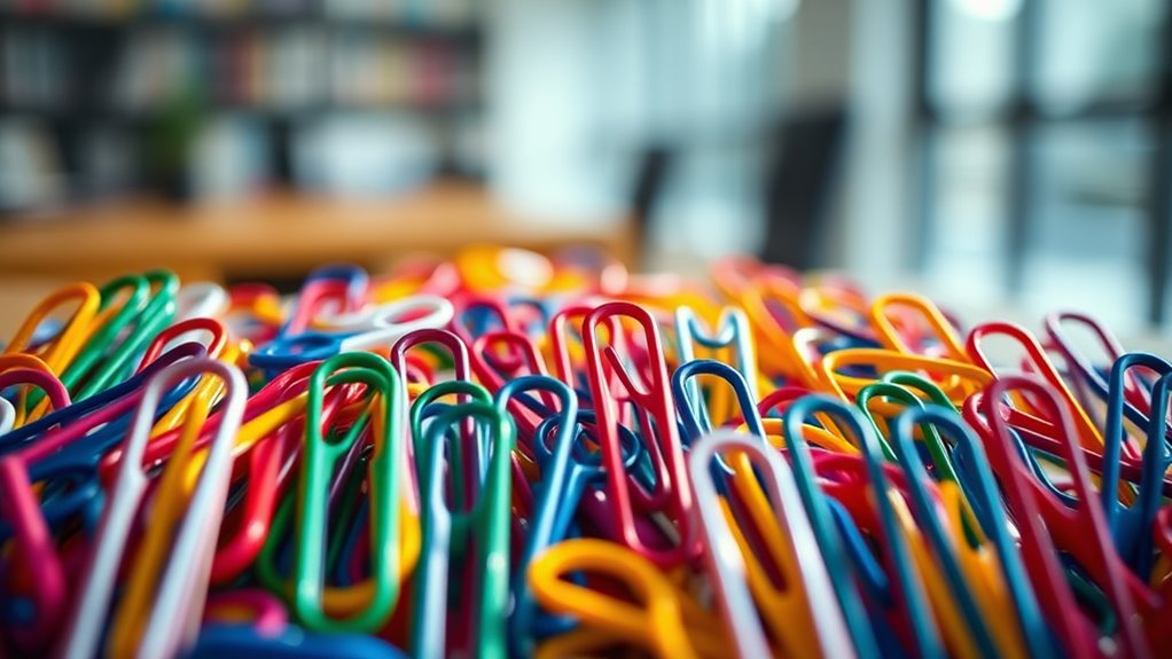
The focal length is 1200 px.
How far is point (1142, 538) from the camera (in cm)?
12.7
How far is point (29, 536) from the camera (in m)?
0.113
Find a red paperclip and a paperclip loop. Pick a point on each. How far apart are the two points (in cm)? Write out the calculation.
Red paperclip: pixel (653, 438), depth ≈ 13.8 cm
Paperclip loop: pixel (379, 495), depth ≈ 12.4 cm
Gap across the image ≈ 3.0 cm
Depth gap = 13.8 - 12.4 = 1.4 cm
Total distance = √(gap across the image² + depth gap²) = √(3.0² + 1.4²) = 3.3 cm
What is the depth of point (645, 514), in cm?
13.2
